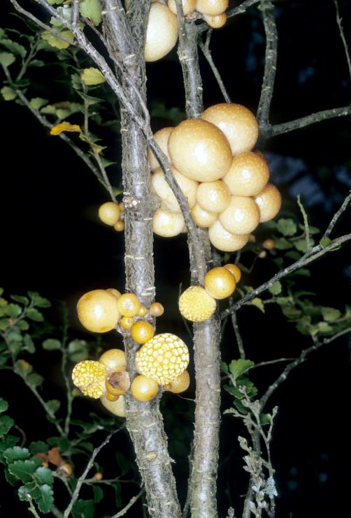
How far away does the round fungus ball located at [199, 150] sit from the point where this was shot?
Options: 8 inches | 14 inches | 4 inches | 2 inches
14 inches

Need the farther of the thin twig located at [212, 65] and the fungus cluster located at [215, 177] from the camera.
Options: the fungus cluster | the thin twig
the thin twig

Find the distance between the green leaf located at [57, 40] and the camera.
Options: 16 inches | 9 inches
16 inches

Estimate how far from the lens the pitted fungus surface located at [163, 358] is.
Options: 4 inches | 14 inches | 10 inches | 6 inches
14 inches

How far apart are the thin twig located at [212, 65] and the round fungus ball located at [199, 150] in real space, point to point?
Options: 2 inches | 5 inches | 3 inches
5 inches

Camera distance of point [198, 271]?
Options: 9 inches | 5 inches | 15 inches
15 inches

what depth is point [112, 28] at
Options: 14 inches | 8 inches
14 inches

